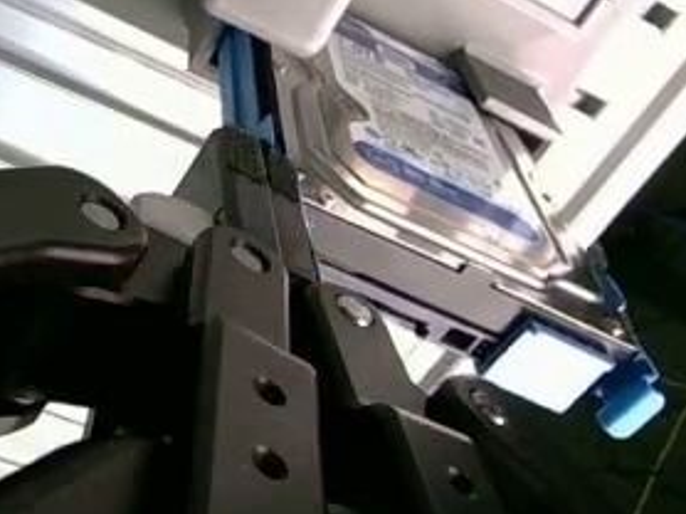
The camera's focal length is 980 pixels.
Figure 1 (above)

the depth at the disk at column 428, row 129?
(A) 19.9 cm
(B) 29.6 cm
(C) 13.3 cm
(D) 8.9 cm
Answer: B
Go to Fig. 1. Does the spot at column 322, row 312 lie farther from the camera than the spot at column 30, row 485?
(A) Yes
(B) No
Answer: A
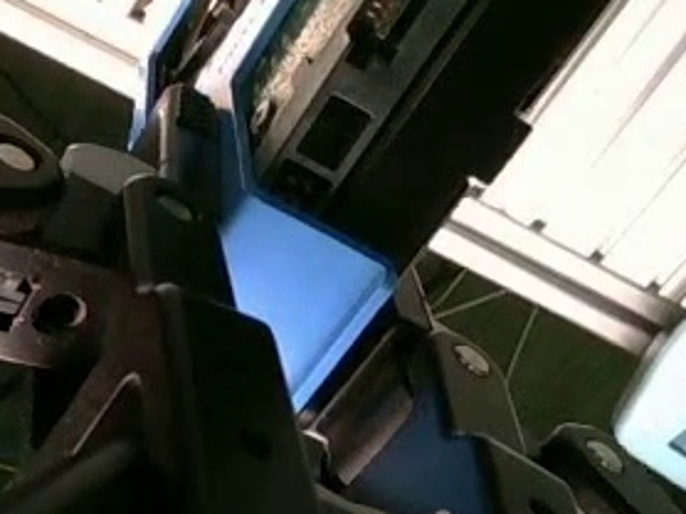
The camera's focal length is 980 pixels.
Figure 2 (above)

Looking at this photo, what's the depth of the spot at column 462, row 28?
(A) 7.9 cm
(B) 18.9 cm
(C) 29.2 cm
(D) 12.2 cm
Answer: D
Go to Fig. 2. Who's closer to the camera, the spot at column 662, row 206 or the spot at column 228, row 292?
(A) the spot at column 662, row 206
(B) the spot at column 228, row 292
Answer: B
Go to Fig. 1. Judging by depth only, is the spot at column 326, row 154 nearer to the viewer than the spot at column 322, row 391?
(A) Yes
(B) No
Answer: B
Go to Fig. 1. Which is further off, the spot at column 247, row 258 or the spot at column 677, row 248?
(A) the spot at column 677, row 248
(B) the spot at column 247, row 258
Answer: A
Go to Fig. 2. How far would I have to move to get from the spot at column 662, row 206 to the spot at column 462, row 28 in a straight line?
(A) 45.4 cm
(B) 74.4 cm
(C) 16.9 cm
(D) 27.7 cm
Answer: A
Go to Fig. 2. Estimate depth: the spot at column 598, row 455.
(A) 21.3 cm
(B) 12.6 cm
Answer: B
